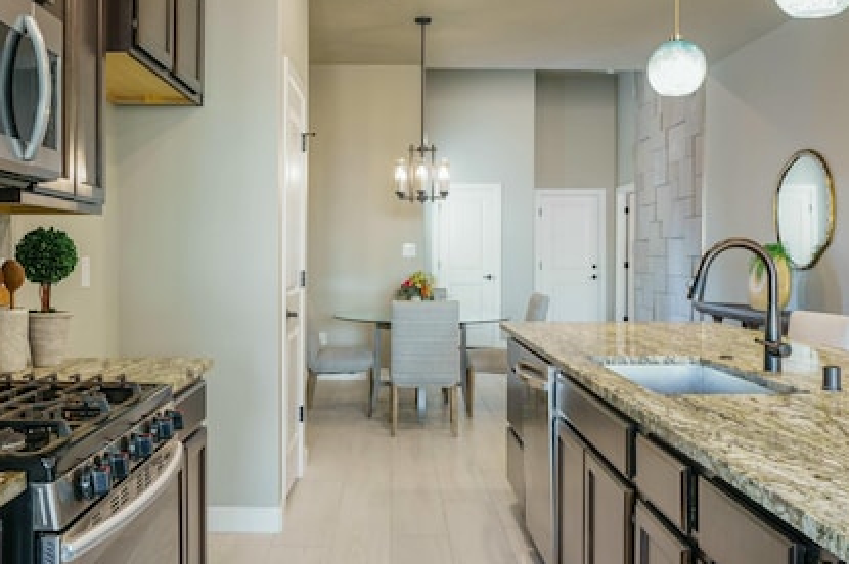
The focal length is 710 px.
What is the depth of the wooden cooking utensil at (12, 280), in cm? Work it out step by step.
Edges: (10, 258), (15, 307)
True size ≈ 13.8 cm
Apparent size = sqrt((15 - 10)^2 + (307 - 258)^2) = 49 px
Depth = focal length * true size / apparent size = 710 * 13.8 / 49 = 200.0 cm
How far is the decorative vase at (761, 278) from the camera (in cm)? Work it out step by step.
Edges: (780, 252), (781, 310)
True size ≈ 39.5 cm
Apparent size = sqrt((781 - 780)^2 + (310 - 252)^2) = 58 px
Depth = focal length * true size / apparent size = 710 * 39.5 / 58 = 483.5 cm
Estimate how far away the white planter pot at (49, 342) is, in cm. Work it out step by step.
Edges: (49, 310), (49, 367)
True size ≈ 16.9 cm
Apparent size = 367 - 310 = 57 px
Depth = focal length * true size / apparent size = 710 * 16.9 / 57 = 210.5 cm
